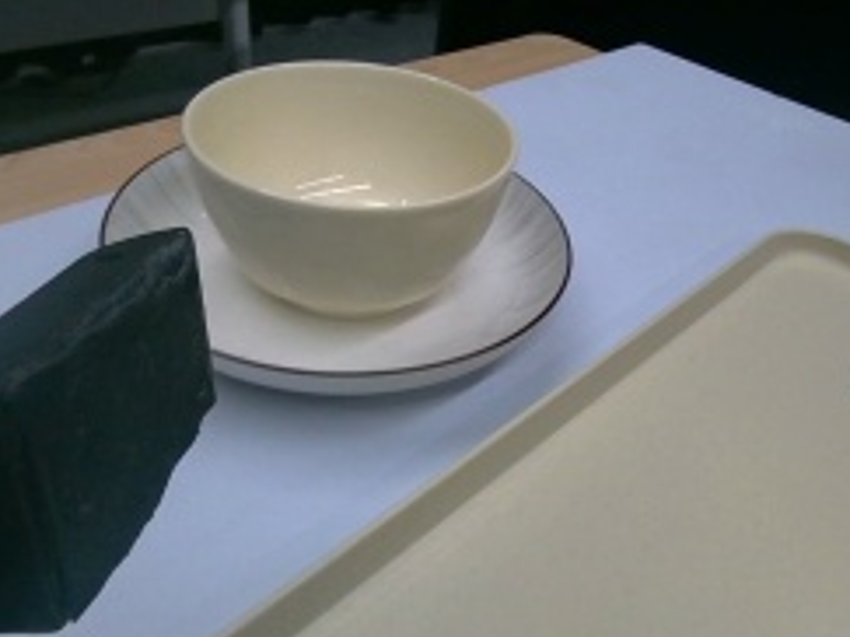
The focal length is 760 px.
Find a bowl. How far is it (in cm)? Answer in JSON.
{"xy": [351, 152], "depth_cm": 33.5}
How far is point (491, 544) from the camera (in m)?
0.223
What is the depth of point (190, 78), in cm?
212.6
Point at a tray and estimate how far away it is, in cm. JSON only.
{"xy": [687, 554], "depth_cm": 23.0}
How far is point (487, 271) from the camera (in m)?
0.327
